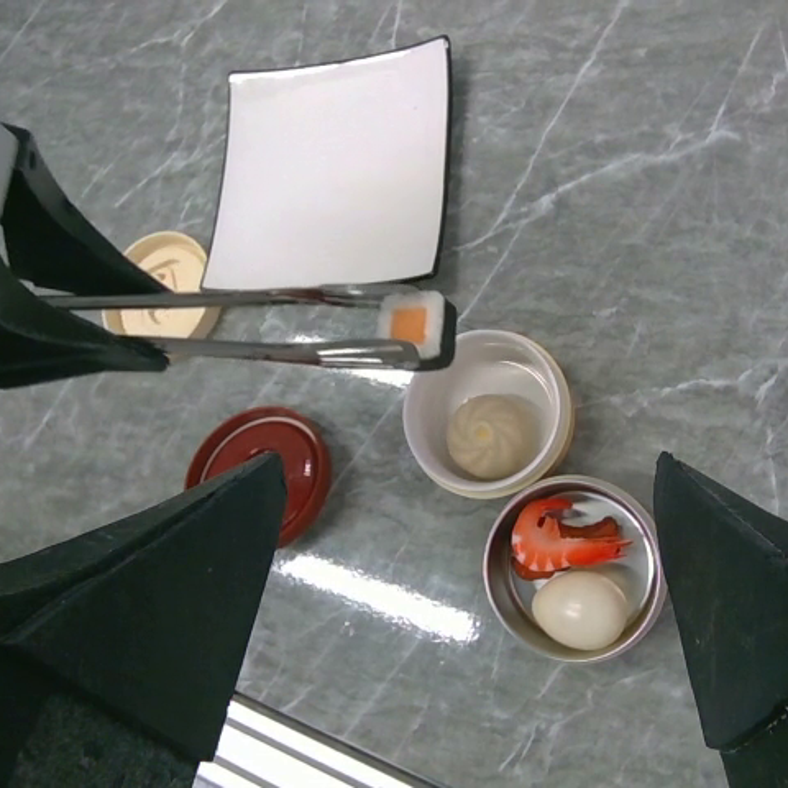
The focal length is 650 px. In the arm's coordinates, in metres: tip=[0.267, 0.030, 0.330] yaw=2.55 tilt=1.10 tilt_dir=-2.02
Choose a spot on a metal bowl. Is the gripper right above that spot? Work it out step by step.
Metal bowl: at (598, 499)
Going straight down, the gripper lands at: (605, 508)
Gap right in the picture ~ -0.005 m
Gap up in the picture ~ 0.005 m
Picture right, in the arm's axes = (cos(yaw), sin(yaw)) = (cos(2.55), sin(2.55)) = (-0.830, 0.558)
Picture up, in the arm's axes = (-sin(yaw), cos(yaw)) = (-0.558, -0.830)
Move = gap right * picture right + gap up * picture up = -0.005 * (-0.830, 0.558) + 0.005 * (-0.558, -0.830) = (0.001, -0.007) m
Goal = tip + move = (0.267, 0.030) + (0.001, -0.007) = (0.268, 0.023) m
Distance to move = sqrt(0.001**2 + (-0.007)**2) = 0.007 m
Lined up (within 0.02 m)? 0.007 < 0.02, so yes
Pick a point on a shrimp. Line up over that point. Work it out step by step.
Shrimp: at (547, 545)
Going straight down, the gripper lands at: (605, 508)
Gap right in the picture ~ -0.034 m
Gap up in the picture ~ -0.024 m
Picture right, in the arm's axes = (cos(yaw), sin(yaw)) = (cos(2.55), sin(2.55)) = (-0.830, 0.558)
Picture up, in the arm's axes = (-sin(yaw), cos(yaw)) = (-0.558, -0.830)
Move = gap right * picture right + gap up * picture up = -0.034 * (-0.830, 0.558) + (-0.024) * (-0.558, -0.830) = (0.042, 0.001) m
Goal = tip + move = (0.267, 0.030) + (0.042, 0.001) = (0.309, 0.031) m
Distance to move = sqrt(0.042**2 + 0.001**2) = 0.042 m
Lined up before moving (within 0.02 m)? 0.042 >= 0.02, so no
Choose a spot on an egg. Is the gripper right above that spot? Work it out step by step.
Egg: at (580, 608)
Going straight down, the gripper lands at: (605, 508)
Gap right in the picture ~ -0.015 m
Gap up in the picture ~ -0.062 m
Picture right, in the arm's axes = (cos(yaw), sin(yaw)) = (cos(2.55), sin(2.55)) = (-0.830, 0.558)
Picture up, in the arm's axes = (-sin(yaw), cos(yaw)) = (-0.558, -0.830)
Move = gap right * picture right + gap up * picture up = -0.015 * (-0.830, 0.558) + (-0.062) * (-0.558, -0.830) = (0.047, 0.043) m
Goal = tip + move = (0.267, 0.030) + (0.047, 0.043) = (0.314, 0.073) m
Distance to move = sqrt(0.047**2 + 0.043**2) = 0.064 m
Lined up (within 0.02 m)? 0.064 >= 0.02, so no
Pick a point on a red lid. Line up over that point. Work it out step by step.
Red lid: at (258, 430)
Going straight down, the gripper lands at: (605, 508)
Gap right in the picture ~ -0.275 m
Gap up in the picture ~ 0.063 m
Picture right, in the arm's axes = (cos(yaw), sin(yaw)) = (cos(2.55), sin(2.55)) = (-0.830, 0.558)
Picture up, in the arm's axes = (-sin(yaw), cos(yaw)) = (-0.558, -0.830)
Move = gap right * picture right + gap up * picture up = -0.275 * (-0.830, 0.558) + 0.063 * (-0.558, -0.830) = (0.193, -0.206) m
Goal = tip + move = (0.267, 0.030) + (0.193, -0.206) = (0.460, -0.176) m
Distance to move = sqrt(0.193**2 + (-0.206)**2) = 0.282 m
Lined up before moving (within 0.02 m)? 0.282 >= 0.02, so no
